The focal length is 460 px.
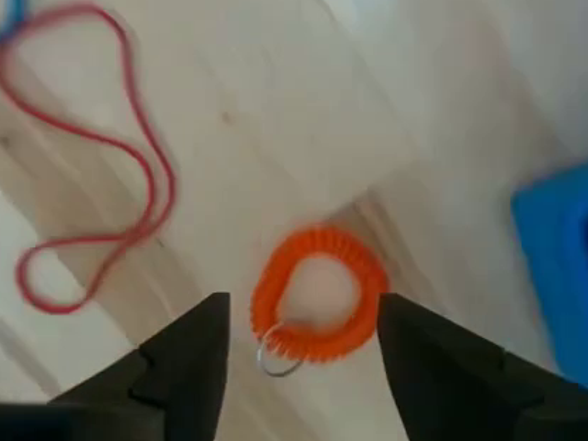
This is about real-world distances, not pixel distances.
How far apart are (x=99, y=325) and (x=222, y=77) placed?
4.23 inches

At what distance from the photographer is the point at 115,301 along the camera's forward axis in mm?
175

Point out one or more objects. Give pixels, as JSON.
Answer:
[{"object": "red band", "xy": [88, 133]}]

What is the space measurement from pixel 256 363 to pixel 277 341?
16 mm

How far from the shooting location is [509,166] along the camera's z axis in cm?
17.5

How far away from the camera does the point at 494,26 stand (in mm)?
165

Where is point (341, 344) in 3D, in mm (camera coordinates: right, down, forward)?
(18, 48, 177)

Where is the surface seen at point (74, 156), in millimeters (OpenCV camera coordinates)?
(-81, -24, 163)

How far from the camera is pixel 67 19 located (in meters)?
0.154

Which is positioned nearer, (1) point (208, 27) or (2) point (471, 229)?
(1) point (208, 27)

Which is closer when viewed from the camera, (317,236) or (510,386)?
(510,386)

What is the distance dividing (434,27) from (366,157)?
5.0cm

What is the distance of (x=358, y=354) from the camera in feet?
0.613

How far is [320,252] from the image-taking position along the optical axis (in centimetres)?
17.5

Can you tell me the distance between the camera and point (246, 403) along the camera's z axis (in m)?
0.188

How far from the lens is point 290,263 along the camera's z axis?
0.174m

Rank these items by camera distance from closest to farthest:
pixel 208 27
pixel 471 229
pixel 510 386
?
pixel 510 386, pixel 208 27, pixel 471 229

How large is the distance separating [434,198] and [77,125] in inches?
5.28
